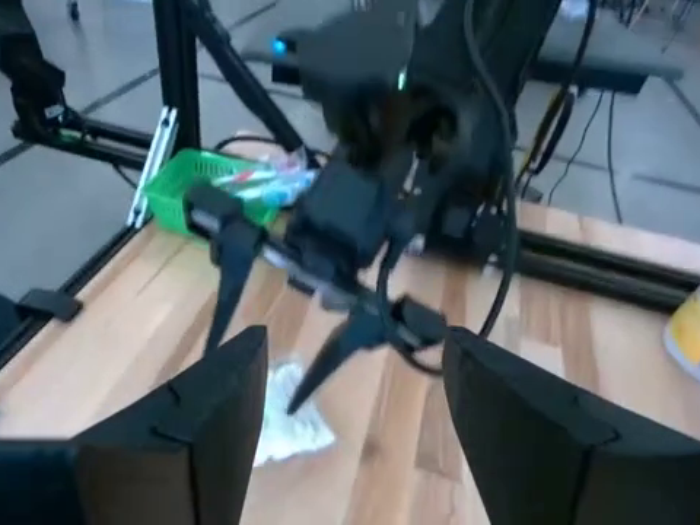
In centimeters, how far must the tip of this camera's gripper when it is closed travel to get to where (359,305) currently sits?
18.0

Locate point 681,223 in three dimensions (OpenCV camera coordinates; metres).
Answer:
(1.668, -0.195, 2.521)

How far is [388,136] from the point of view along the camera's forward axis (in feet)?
0.950

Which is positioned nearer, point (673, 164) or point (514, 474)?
point (514, 474)

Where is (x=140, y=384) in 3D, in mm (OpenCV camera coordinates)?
(-185, 108, 403)

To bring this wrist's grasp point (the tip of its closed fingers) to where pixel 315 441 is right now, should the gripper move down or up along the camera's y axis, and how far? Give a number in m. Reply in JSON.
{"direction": "down", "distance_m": 0.125}

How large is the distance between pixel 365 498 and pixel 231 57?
0.463 metres

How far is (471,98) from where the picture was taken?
33.1 centimetres

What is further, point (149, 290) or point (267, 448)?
point (149, 290)

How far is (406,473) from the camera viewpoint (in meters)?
0.386

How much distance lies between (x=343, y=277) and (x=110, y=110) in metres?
2.731

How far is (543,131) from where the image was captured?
1.390 metres

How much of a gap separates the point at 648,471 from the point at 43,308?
0.506 meters

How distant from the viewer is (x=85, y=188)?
6.407ft

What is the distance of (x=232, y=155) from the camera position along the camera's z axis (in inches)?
27.51

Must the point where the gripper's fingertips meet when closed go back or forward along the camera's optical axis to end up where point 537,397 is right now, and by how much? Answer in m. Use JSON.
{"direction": "back", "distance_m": 0.036}

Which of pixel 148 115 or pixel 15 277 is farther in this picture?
pixel 148 115

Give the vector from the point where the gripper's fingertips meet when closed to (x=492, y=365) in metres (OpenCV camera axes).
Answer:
(0.023, -0.001, -0.024)

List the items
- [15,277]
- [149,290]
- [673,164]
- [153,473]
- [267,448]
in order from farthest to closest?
1. [673,164]
2. [15,277]
3. [149,290]
4. [267,448]
5. [153,473]

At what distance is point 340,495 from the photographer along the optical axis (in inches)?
14.30

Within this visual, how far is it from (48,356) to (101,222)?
159.4 cm

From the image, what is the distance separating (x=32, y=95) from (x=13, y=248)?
129.6 centimetres

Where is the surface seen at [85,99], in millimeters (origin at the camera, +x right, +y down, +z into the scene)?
(-1491, -917, 2542)

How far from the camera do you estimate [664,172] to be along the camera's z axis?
2.925 metres

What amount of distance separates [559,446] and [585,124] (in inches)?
145.55

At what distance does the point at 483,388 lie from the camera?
0.087 meters

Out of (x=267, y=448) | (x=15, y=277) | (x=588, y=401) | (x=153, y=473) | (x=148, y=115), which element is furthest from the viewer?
(x=148, y=115)
